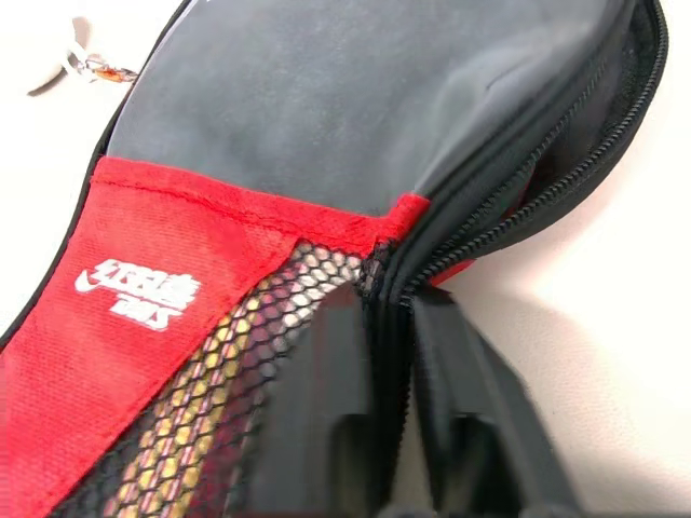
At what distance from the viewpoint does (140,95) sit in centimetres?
14.6

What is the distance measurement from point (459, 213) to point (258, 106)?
74mm

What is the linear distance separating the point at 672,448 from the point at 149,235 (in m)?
0.13

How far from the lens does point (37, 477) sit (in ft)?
0.28

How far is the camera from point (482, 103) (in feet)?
0.32

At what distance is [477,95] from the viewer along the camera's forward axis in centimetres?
10.1

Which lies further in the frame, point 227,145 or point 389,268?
point 227,145

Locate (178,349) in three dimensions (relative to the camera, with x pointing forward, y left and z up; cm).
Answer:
(9.4, 3.5, -2.0)

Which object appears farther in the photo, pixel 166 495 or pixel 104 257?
pixel 104 257

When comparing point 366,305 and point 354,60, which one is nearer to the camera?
point 366,305

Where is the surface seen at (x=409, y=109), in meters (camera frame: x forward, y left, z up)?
(0.113, -0.019, 0.040)

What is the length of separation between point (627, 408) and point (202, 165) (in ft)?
0.41

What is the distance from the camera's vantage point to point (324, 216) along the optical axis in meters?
0.10

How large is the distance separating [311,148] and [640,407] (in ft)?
0.33

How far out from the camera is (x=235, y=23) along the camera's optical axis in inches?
5.69

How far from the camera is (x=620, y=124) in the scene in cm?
10.3

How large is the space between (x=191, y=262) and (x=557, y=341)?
0.304 feet

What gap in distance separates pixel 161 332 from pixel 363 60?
93 mm

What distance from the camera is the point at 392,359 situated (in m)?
0.09

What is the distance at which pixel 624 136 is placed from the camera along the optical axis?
10.2 cm

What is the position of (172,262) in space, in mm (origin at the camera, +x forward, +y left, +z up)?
(108, 42, -1)
